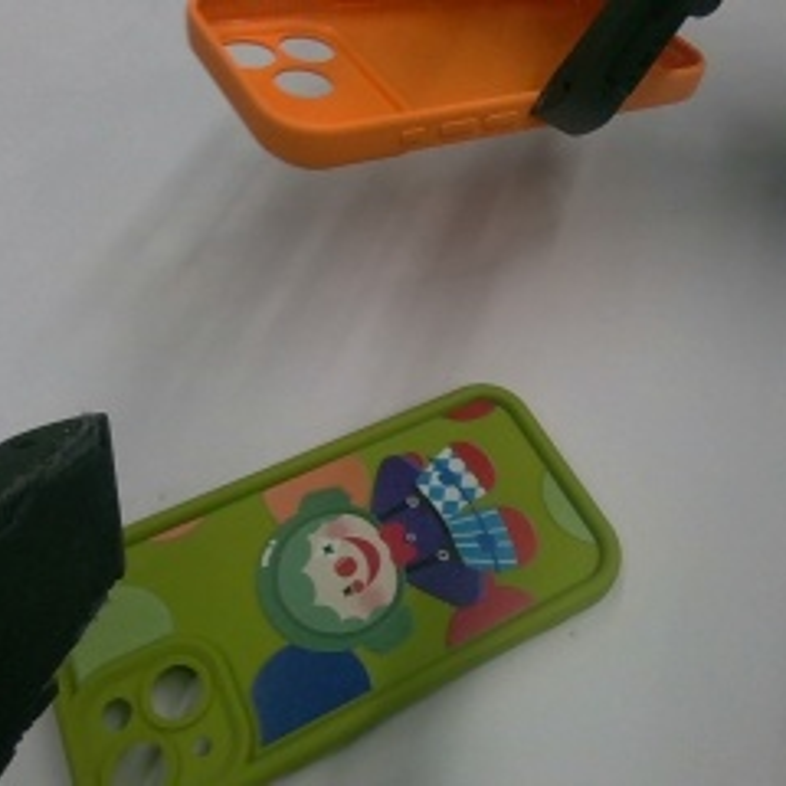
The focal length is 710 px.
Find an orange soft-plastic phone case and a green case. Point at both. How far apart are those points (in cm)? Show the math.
Orange soft-plastic phone case: at (361, 80), depth ≈ 20.6 cm
Green case: at (352, 574), depth ≈ 19.3 cm
Difference across the image ≈ 14.0 cm
Depth difference = 20.6 - 19.3 = 1.3 cm
Straight-line distance = √(difference across the image² + depth difference²) = √(14.0² + 1.3²) = 14.1 cm
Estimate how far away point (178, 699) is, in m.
0.173
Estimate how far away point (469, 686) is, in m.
0.189
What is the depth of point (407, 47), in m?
0.221
